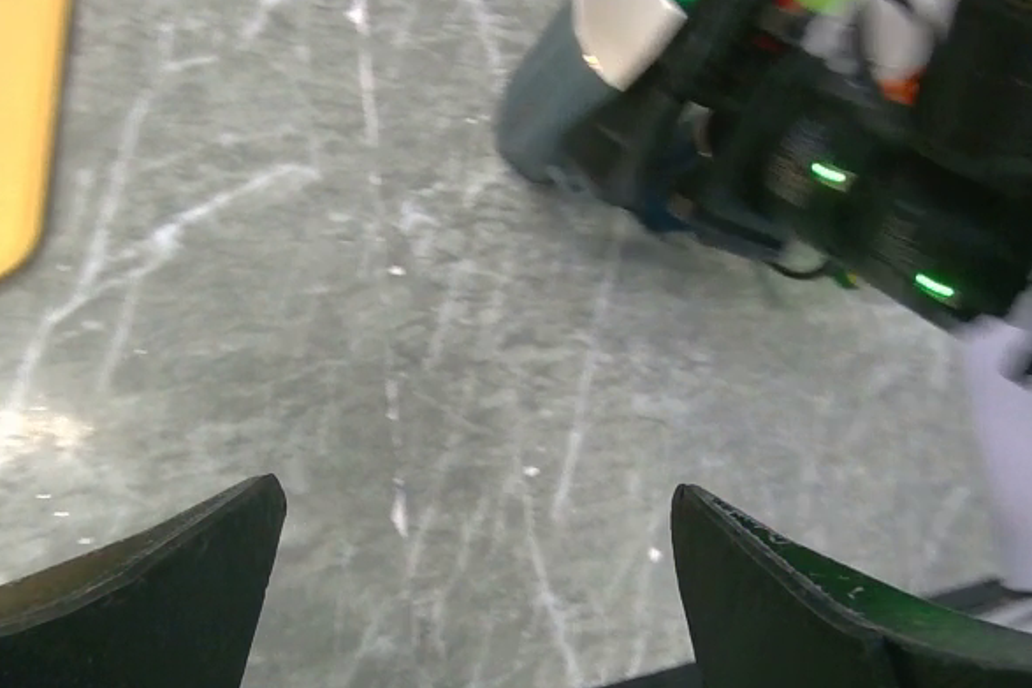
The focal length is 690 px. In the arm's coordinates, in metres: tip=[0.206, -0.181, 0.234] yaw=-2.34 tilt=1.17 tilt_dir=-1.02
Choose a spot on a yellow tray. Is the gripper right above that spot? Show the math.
Yellow tray: pixel (2, 32)
Going straight down, the gripper lands at: (262, 534)
Gap right in the picture ≈ -0.138 m
Gap up in the picture ≈ 0.224 m
Picture right, in the arm's axes = (cos(yaw), sin(yaw)) = (cos(-2.34), sin(-2.34)) = (-0.696, -0.718)
Picture up, in the arm's axes = (-sin(yaw), cos(yaw)) = (0.718, -0.696)
Move = gap right · picture right + gap up · picture up = -0.138 · (-0.696, -0.718) + 0.224 · (0.718, -0.696) = (0.257, -0.057) m
Goal = tip + move = (0.206, -0.181) + (0.257, -0.057) = (0.463, -0.238) m
Length of the move = √(0.257² + (-0.057)²) = 0.263 m
Lined up (within 0.02 m)? 0.263 ≥ 0.02, so no
